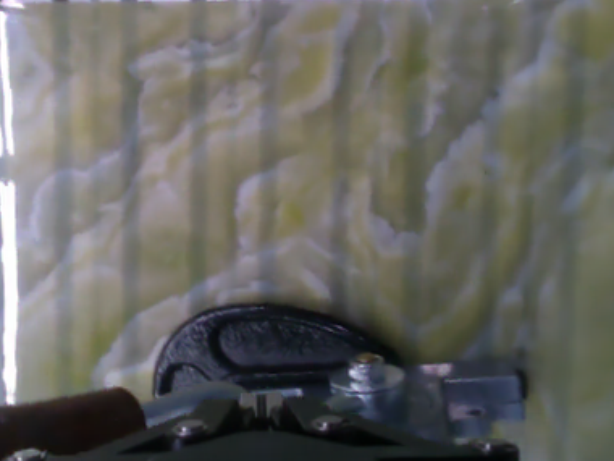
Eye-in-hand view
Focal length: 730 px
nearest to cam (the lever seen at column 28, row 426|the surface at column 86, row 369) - The lever seen at column 28, row 426.
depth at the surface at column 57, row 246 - 41.9 centimetres.
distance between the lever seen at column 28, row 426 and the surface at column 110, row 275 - 22.9 centimetres.
